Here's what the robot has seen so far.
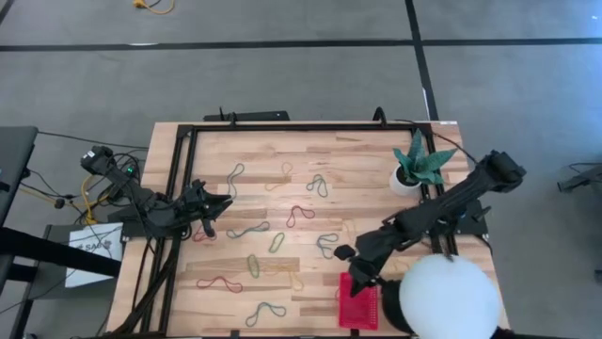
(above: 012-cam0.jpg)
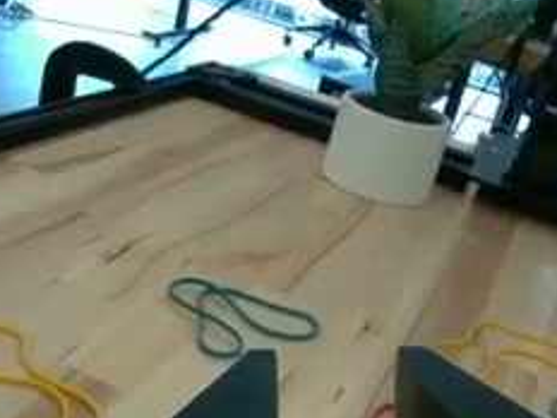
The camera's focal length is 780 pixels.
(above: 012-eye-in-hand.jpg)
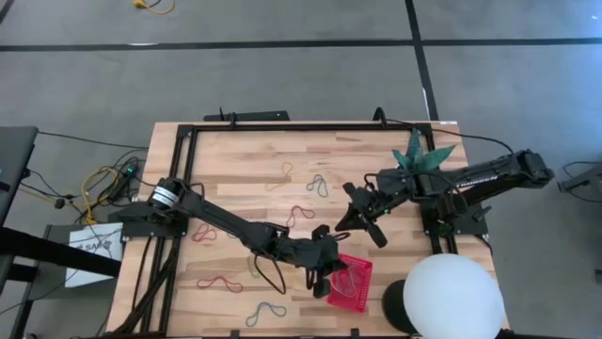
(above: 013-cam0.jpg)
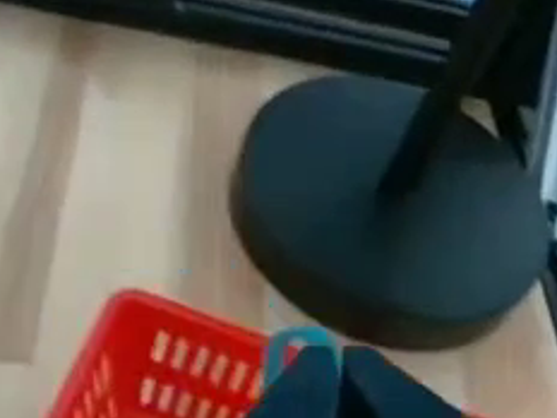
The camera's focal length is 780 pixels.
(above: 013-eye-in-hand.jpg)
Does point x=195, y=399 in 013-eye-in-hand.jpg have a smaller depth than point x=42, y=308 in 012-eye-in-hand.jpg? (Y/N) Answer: Y
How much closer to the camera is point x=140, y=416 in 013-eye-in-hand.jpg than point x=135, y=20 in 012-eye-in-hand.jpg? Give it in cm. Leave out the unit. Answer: 387.7
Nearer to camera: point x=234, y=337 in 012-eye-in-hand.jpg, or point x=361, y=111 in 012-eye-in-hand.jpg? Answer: point x=234, y=337 in 012-eye-in-hand.jpg
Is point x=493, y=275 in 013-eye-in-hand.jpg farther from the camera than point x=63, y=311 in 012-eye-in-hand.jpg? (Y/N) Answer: N
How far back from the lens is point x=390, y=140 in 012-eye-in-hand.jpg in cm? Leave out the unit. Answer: 65.1
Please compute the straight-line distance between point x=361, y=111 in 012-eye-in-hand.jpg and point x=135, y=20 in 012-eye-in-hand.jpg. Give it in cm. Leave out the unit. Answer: 371.4
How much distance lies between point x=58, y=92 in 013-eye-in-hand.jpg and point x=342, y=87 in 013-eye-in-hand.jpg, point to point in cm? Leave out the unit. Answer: 14.4
